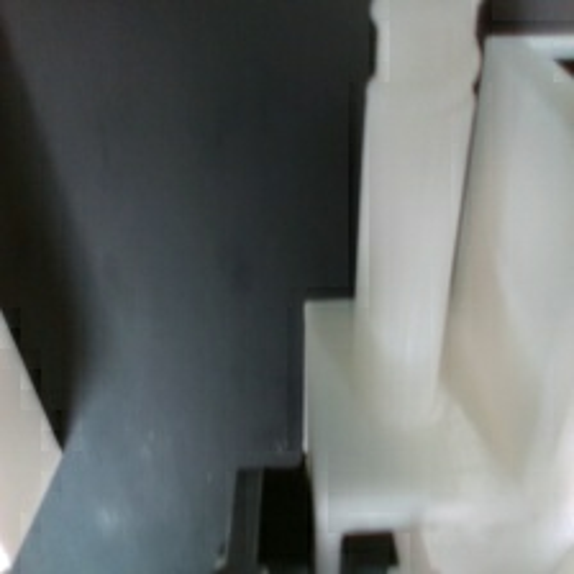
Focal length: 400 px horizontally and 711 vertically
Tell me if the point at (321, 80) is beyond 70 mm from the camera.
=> yes
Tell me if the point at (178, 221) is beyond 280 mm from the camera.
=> no
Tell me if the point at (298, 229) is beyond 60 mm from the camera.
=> yes
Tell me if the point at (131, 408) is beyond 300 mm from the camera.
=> no
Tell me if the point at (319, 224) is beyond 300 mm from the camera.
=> no
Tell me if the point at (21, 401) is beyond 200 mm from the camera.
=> no
